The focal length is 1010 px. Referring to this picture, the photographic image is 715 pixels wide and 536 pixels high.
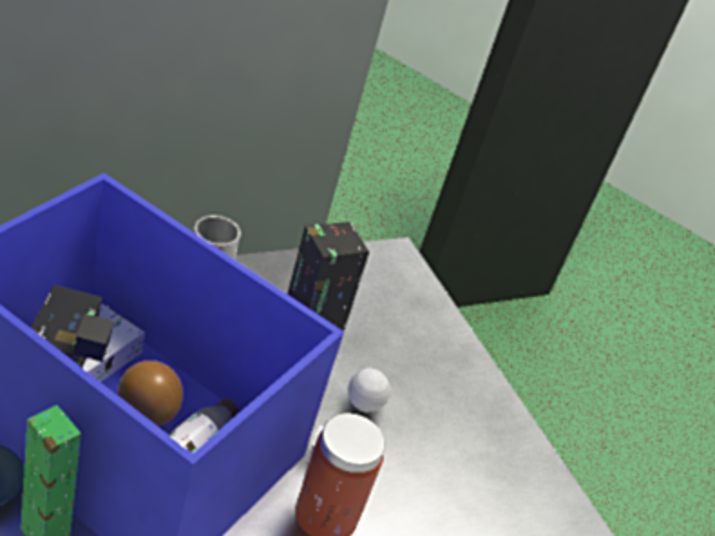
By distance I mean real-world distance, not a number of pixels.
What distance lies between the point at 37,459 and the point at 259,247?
980mm

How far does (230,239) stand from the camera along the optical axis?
1.46 metres

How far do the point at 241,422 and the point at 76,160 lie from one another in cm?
78.4

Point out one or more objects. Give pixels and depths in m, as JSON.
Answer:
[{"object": "cube", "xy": [93, 337], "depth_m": 1.129}, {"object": "box", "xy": [328, 270], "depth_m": 1.285}, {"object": "ball", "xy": [368, 390], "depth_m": 1.330}]

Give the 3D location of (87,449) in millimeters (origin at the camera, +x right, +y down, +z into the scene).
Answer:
(-285, 192, 1060)

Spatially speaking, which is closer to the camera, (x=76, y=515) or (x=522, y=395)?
(x=76, y=515)

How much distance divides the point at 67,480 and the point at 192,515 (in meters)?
0.13

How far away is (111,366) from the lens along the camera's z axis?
1286mm

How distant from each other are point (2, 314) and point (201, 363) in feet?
1.06

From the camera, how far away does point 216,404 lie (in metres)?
1.27

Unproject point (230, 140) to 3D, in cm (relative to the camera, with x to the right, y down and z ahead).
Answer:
(-22.1, -22.3, 174.2)

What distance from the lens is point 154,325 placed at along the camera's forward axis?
52.25 inches

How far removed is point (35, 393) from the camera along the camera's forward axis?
3.517 feet

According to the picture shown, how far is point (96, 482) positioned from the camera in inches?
42.48

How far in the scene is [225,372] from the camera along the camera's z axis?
128.7 cm

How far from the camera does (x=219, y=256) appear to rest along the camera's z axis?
47.04 inches
